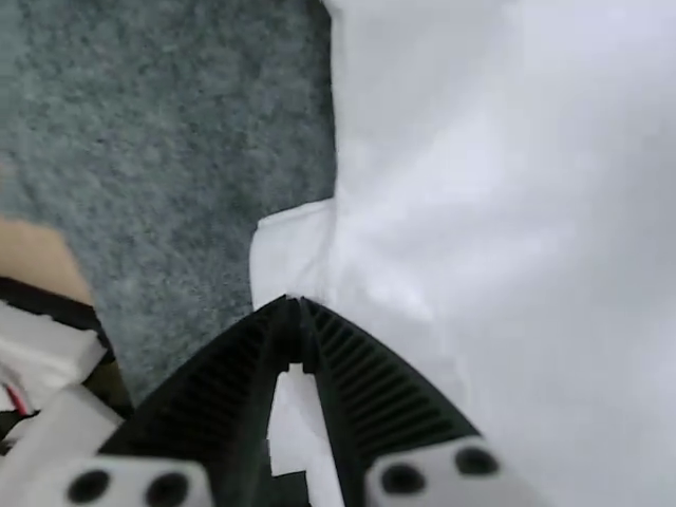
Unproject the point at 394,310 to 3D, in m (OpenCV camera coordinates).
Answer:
(0.017, 0.017, 0.129)

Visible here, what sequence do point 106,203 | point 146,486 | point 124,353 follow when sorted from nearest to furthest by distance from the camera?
point 146,486
point 106,203
point 124,353

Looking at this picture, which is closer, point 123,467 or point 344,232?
point 123,467

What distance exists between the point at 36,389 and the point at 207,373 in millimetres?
95

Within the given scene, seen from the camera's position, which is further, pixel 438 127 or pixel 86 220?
pixel 86 220

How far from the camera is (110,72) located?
0.367 ft

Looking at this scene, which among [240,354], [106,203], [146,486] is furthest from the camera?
[106,203]

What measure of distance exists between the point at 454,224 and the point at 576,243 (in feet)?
0.101

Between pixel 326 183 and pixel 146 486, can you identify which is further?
pixel 326 183

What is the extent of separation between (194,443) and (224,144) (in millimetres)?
69

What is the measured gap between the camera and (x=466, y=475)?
0.251 ft

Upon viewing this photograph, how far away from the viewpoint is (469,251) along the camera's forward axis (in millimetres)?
123

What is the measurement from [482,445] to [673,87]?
8.3 cm

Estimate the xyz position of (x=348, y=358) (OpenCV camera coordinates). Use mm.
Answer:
(4, 25, 106)

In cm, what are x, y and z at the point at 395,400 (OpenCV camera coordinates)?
(1.3, 3.0, 9.5)

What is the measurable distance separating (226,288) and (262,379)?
4.2 centimetres

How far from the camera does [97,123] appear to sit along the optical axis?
0.388 ft

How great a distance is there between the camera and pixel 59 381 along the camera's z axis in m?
0.155

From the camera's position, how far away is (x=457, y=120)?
0.109 metres

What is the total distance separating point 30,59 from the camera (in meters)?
0.111

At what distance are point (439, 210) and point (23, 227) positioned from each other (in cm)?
12.2

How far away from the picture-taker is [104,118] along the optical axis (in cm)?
11.8

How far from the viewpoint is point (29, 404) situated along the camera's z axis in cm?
16.3
